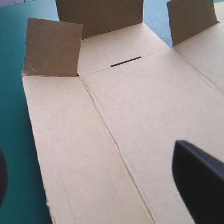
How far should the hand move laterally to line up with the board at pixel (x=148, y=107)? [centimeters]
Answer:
Roughly 9.1 centimeters right for the board at pixel (x=148, y=107).
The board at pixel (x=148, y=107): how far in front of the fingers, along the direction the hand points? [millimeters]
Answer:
Still 208 millimeters.
